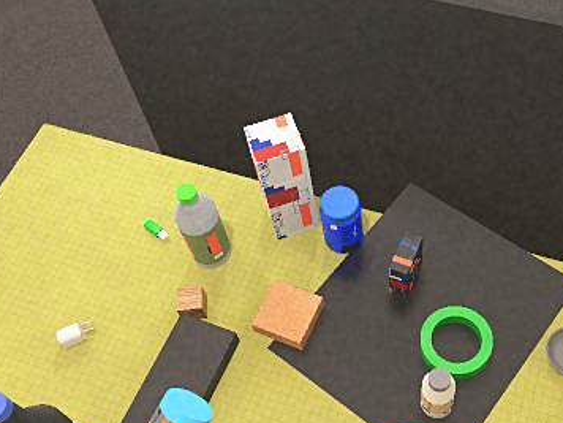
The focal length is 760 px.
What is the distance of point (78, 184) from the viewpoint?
1405mm

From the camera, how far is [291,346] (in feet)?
3.88

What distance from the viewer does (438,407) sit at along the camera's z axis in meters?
1.05

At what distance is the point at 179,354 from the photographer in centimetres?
116.5

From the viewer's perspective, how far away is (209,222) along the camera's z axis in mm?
1173

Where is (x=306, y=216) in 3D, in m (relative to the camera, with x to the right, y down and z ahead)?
(0.040, 0.008, 1.253)

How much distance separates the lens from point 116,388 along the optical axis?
3.894 feet

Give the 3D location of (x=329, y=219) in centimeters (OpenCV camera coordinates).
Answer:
(7.4, 1.2, 117.4)

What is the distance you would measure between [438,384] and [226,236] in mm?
431

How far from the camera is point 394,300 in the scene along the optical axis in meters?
1.20

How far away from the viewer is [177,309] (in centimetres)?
120.0

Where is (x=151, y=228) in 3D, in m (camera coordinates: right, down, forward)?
(-0.219, 0.029, 1.318)

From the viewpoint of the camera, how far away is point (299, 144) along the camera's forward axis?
1.11 metres
